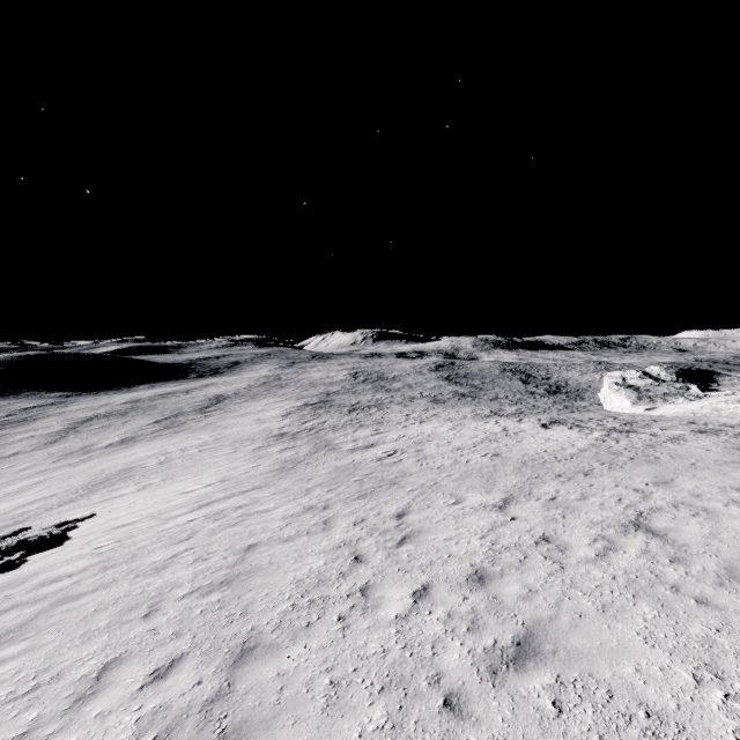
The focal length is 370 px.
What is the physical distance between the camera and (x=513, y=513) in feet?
32.0

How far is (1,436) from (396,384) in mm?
59933

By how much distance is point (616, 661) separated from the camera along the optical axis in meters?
4.50

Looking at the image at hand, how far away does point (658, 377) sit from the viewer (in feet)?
150

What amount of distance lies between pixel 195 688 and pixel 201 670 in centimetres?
35

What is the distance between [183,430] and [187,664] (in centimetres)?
4437

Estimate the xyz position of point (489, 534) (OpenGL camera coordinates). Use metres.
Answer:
(2.78, -3.82, -8.59)

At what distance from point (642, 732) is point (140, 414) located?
66.4m

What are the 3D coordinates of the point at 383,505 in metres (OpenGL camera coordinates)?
(0.42, -4.27, -11.62)

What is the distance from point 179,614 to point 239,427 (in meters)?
38.2

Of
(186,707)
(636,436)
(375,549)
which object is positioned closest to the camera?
(186,707)

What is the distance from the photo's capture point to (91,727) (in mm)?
4582

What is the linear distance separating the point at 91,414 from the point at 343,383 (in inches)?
1680

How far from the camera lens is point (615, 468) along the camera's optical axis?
13125 mm

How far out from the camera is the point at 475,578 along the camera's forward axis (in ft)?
22.2

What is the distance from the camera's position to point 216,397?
67000mm

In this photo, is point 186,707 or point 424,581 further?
point 424,581

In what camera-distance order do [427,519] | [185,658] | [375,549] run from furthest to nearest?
[427,519] → [375,549] → [185,658]

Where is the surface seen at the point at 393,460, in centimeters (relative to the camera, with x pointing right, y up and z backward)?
(120, -459, -1872)

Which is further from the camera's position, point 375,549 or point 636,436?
point 636,436

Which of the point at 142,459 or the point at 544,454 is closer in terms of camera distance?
the point at 544,454

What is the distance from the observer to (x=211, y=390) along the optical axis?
247 ft

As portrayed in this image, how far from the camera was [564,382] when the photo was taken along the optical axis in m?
69.5
